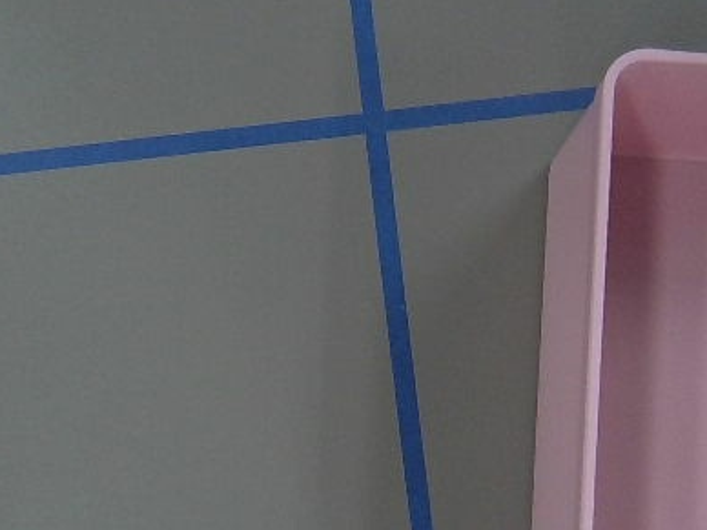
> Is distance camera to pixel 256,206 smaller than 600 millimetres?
Yes.
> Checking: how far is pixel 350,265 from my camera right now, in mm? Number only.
404
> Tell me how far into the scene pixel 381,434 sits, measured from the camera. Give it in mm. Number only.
394
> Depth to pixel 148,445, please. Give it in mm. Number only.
390
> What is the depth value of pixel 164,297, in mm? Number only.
398
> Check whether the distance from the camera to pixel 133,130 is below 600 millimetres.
Yes.
